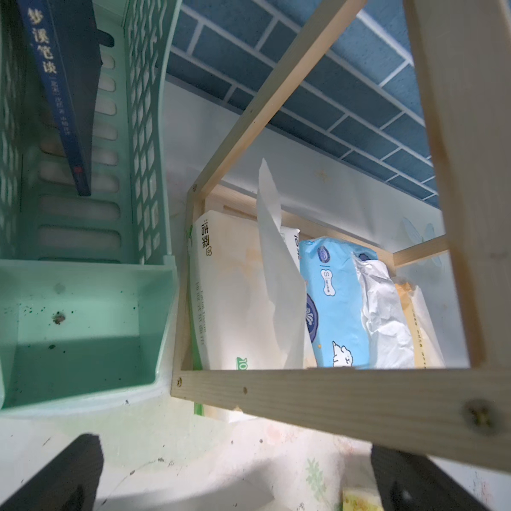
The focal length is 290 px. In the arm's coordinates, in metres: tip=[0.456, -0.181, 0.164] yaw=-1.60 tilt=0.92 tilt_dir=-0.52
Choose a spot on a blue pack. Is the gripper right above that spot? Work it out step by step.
Blue pack: at (337, 332)
Spot straight below the gripper: (133, 401)
Error right in the image ≈ 0.140 m
Error up in the image ≈ 0.047 m
Image right, in the arm's axes = (cos(yaw), sin(yaw)) = (cos(-1.60), sin(-1.60)) = (-0.029, -1.000)
Image up, in the arm's axes = (-sin(yaw), cos(yaw)) = (1.000, -0.029)
Move = error right * image right + error up * image up = 0.140 * (-0.029, -1.000) + 0.047 * (1.000, -0.029) = (0.043, -0.141) m
Target = tip + move = (0.456, -0.181) + (0.043, -0.141) = (0.499, -0.322) m
Length of the move = sqrt(0.043^2 + (-0.141)^2) = 0.147 m
Lined up (within 0.02 m)? 0.147 >= 0.02, so no
